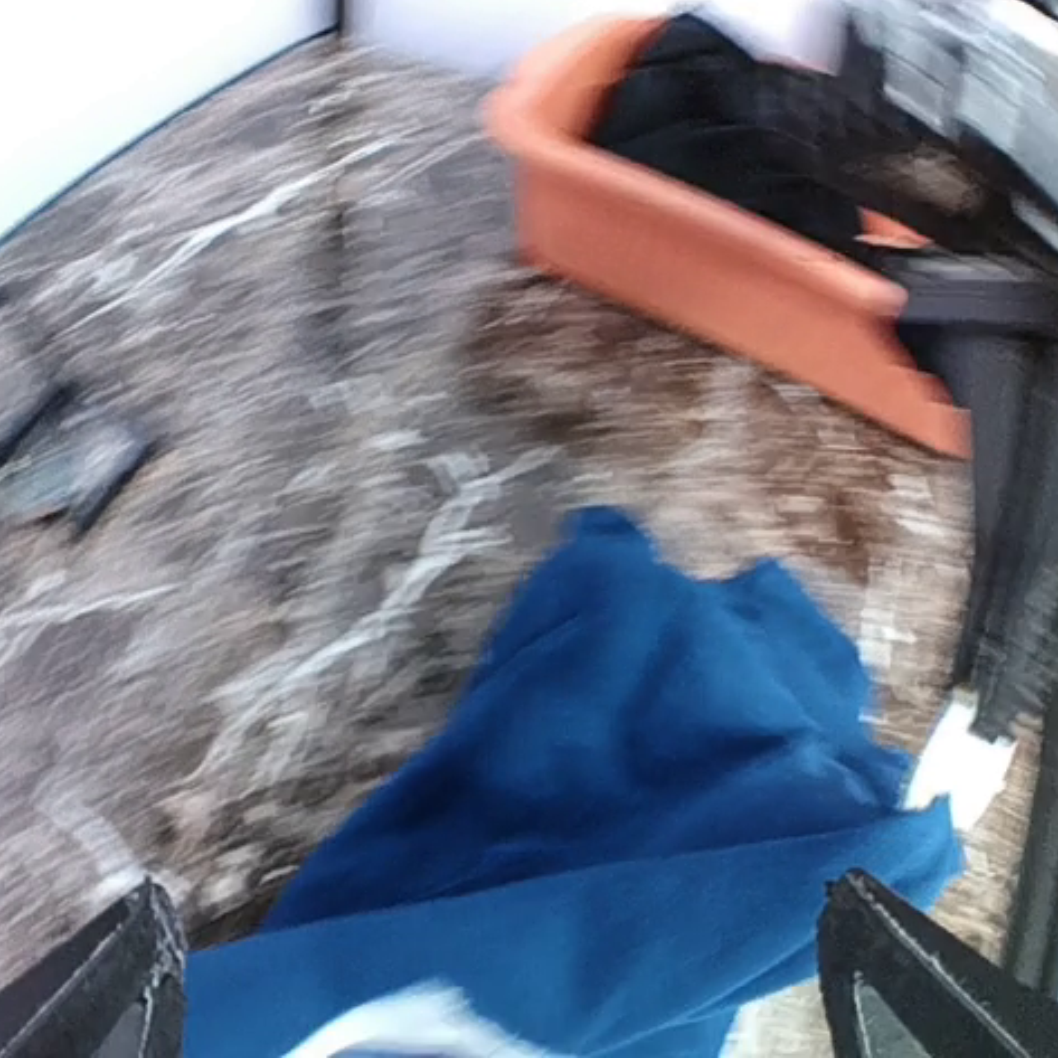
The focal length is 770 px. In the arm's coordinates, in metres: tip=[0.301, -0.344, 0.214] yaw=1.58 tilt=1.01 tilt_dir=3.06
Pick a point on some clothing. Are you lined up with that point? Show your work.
Clothing: at (587, 835)
Spot straight below the gripper: (426, 957)
Offset right in the picture ≈ 0.053 m
Offset up in the picture ≈ 0.043 m
Picture right, in the arm's axes = (cos(yaw), sin(yaw)) = (cos(1.58), sin(1.58)) = (-0.009, 1.000)
Picture up, in the arm's axes = (-sin(yaw), cos(yaw)) = (-1.000, -0.009)
Move = offset right * picture right + offset up * picture up = 0.053 * (-0.009, 1.000) + 0.043 * (-1.000, -0.009) = (-0.043, 0.053) m
New position = tip + move = (0.301, -0.344) + (-0.043, 0.053) = (0.258, -0.291) m
Distance to move = sqrt((-0.043)^2 + 0.053^2) = 0.068 m
Lined up (within 0.02 m)? 0.068 >= 0.02, so no
